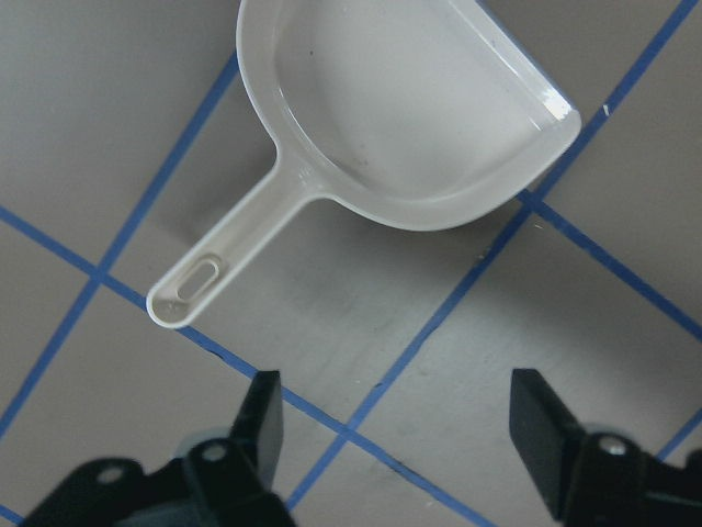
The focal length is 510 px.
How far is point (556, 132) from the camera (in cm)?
36.4
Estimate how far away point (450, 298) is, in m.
0.408
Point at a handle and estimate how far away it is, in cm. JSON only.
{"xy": [249, 225], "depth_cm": 34.8}
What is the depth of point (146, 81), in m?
0.367
